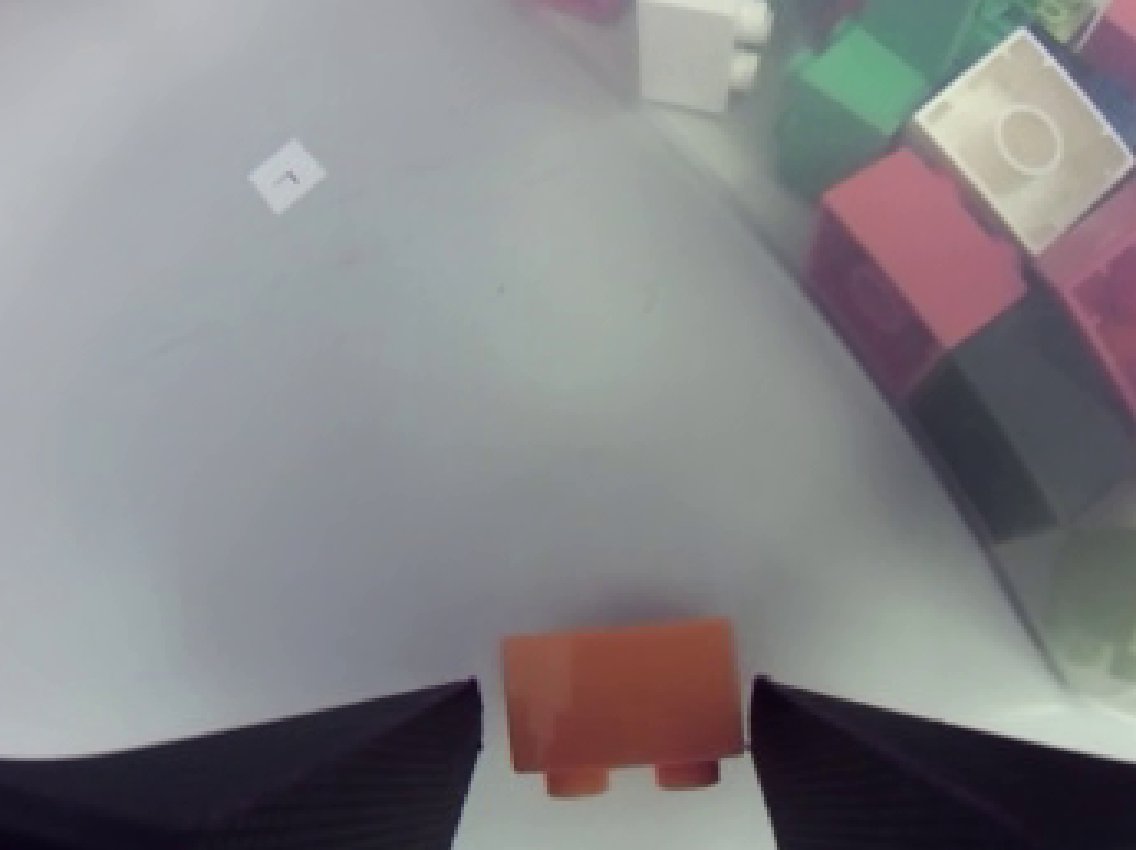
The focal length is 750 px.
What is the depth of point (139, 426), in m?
0.14
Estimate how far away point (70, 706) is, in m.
0.13
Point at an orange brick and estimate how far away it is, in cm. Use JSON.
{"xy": [650, 723], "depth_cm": 11.3}
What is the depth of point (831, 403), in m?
0.14
